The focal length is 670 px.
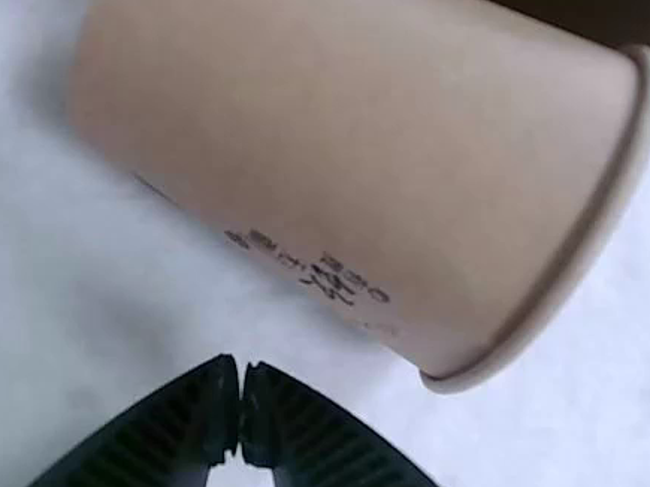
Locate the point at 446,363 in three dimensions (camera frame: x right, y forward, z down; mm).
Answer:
(22, 125, 22)

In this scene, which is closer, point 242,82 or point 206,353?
point 242,82

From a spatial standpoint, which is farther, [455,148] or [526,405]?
[526,405]

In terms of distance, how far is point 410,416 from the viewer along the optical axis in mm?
165

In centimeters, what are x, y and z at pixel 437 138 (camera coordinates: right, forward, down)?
(1.8, 11.3, -1.7)

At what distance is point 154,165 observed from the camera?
0.436ft

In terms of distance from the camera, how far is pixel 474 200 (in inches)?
4.40

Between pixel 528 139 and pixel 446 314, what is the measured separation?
0.104 ft

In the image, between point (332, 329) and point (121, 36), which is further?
point (332, 329)

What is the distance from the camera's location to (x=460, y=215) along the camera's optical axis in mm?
112

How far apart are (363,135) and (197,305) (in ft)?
0.206

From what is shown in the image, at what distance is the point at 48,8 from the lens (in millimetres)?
157

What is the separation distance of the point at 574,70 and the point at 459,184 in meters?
0.027

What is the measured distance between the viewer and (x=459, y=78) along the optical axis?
0.114m

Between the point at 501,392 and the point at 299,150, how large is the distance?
9.3cm

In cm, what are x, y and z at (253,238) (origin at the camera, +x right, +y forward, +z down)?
(-1.4, 13.2, -0.1)

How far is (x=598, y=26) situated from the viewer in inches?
6.35

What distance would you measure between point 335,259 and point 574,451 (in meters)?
0.097

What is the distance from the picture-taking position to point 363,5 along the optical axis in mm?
118

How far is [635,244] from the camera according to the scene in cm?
19.2

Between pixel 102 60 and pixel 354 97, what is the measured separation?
0.157 ft
